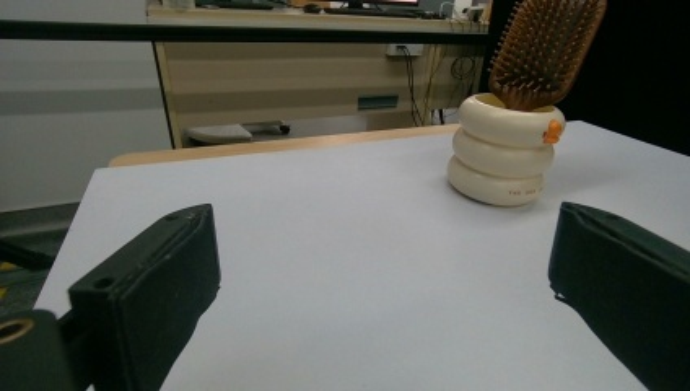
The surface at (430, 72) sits 1.67 m from the camera.
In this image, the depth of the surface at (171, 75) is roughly 1.27 m.
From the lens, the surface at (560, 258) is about 0.09 m away.
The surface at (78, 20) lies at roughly 1.06 m from the camera.
